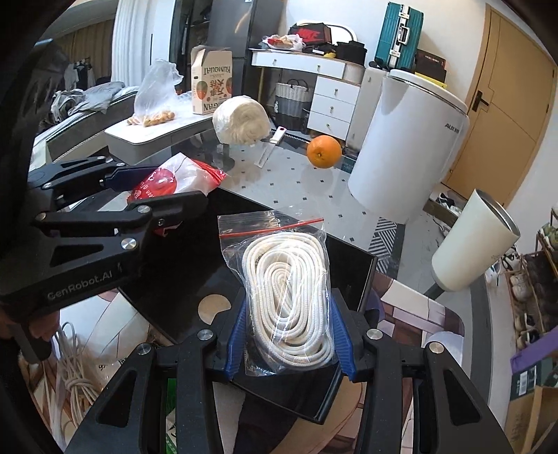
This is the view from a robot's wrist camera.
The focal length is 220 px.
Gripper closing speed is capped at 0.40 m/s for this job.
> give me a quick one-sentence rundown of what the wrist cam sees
Black gripper jaws are around a clear zip bag of coiled white cord above a black bin, with white furniture, a suitcase and a door in the room behind.
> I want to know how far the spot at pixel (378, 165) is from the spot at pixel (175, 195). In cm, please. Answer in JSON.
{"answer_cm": 28.0}
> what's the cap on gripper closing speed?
The gripper closing speed is capped at 0.40 m/s.
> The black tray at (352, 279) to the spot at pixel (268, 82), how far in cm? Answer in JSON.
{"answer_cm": 226.4}
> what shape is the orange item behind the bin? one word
Round
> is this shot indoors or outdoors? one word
Indoors
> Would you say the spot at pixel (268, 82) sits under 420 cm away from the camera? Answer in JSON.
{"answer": true}
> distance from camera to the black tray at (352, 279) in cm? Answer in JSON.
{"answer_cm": 16.4}
